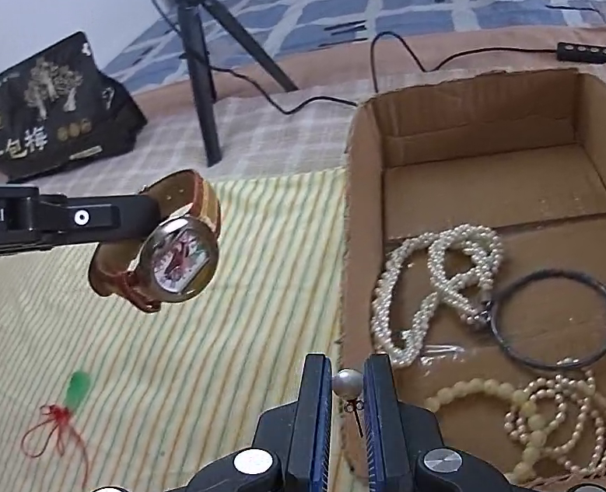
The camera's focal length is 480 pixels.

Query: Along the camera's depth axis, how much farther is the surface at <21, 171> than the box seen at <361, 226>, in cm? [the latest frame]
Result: 29.8 cm
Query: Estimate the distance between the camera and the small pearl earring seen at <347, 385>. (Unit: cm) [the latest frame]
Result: 12.2 cm
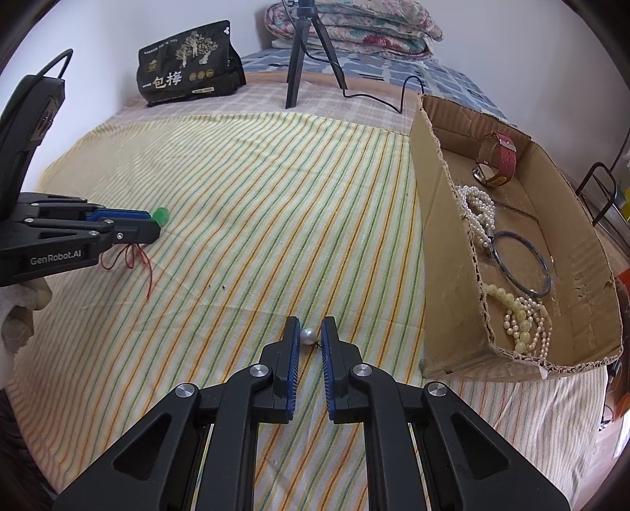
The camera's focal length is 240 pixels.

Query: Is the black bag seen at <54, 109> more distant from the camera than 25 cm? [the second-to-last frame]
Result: yes
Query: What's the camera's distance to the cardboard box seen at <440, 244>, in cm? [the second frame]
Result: 11.7 cm
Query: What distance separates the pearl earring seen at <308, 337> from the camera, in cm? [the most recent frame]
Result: 12.1 cm
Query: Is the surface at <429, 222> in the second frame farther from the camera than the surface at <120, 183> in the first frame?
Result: no
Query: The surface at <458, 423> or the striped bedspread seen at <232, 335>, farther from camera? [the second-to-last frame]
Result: the striped bedspread seen at <232, 335>
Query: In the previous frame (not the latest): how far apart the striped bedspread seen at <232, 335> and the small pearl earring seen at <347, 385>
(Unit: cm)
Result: 17.6 cm
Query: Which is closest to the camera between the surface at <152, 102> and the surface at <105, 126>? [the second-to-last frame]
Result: the surface at <105, 126>
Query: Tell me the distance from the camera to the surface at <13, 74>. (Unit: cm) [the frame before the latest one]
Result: 48.6 cm
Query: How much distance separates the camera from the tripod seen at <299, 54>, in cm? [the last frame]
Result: 25.4 cm
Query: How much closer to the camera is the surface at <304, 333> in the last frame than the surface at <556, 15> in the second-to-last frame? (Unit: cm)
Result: 40.3 cm
